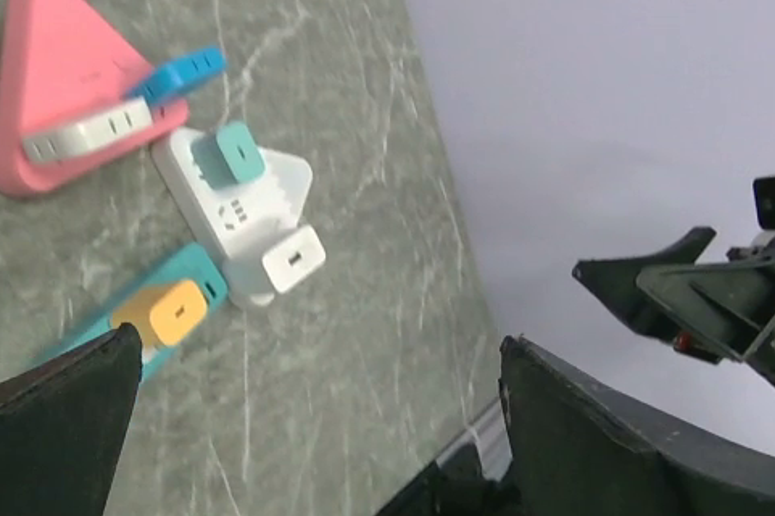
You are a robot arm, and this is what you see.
Input: If the white socket block seen at (x=245, y=223) and the white plug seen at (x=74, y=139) were towed in a line straight toward the camera, would the white socket block seen at (x=245, y=223) be in front?
Output: No
Input: Reading the photo row by row from the bottom, which of the white plug or the white socket block seen at (x=245, y=223) would you reach first?
Output: The white socket block
Input: If a curtain were drawn across the photo starting from the left edge, would the white socket block seen at (x=245, y=223) be hidden before the centre is?
Output: Yes
Input: Assuming the white socket block seen at (x=245, y=223) and the white plug were identical in real size, which would cover fewer pixels, the white socket block seen at (x=245, y=223) or the white plug?
Output: The white socket block
Input: From the camera's view, would pushing the white socket block seen at (x=245, y=223) on its right side make it slide toward the white plug?
Output: Yes
Input: Could a small leftward step, from the camera's view, help line the gripper up with the white plug?
Output: Yes
